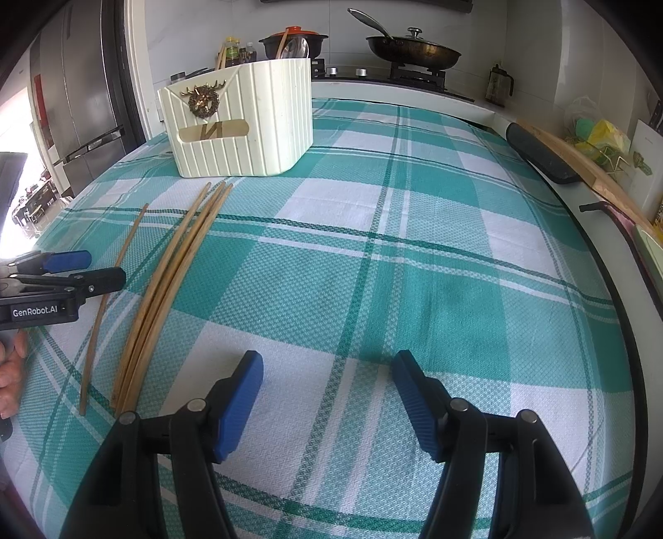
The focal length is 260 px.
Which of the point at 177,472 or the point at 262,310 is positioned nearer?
the point at 177,472

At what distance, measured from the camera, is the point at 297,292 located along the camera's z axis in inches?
5.92

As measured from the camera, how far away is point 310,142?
290 mm

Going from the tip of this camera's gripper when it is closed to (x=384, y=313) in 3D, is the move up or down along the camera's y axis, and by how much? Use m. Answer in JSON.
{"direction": "up", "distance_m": 0.022}

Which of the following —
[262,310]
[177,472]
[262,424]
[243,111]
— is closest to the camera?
[177,472]

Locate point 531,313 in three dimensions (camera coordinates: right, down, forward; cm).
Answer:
(14.2, 1.9, 13.4)

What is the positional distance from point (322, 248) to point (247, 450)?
133mm

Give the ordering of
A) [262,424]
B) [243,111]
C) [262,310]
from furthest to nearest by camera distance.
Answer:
[243,111] → [262,310] → [262,424]

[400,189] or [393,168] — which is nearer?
[400,189]

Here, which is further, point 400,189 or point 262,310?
point 400,189

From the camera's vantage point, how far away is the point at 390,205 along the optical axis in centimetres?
20.8

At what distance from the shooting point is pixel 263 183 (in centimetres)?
23.9

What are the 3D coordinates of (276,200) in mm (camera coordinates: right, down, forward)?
(-45, -77, 216)

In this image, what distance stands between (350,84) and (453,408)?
0.67 m

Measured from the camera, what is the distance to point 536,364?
4.36 inches

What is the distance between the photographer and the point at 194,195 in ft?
0.76

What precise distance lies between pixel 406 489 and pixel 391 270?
12.6cm

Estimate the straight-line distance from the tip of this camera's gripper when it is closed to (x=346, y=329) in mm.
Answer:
17

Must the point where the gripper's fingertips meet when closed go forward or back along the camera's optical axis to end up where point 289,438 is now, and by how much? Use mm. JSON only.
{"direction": "back", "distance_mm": 30}

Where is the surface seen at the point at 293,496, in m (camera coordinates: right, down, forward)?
(-0.014, 0.089, 0.081)

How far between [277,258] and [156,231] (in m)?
0.13

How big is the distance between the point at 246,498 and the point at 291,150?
0.29 meters

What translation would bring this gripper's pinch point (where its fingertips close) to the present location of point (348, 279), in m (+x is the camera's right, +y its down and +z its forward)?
(0.012, -0.041, 0.027)

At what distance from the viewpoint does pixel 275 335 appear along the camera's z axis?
0.435 ft

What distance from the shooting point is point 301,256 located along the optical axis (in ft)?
0.56

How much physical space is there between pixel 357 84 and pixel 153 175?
1.656ft

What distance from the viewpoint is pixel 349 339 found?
0.13 metres
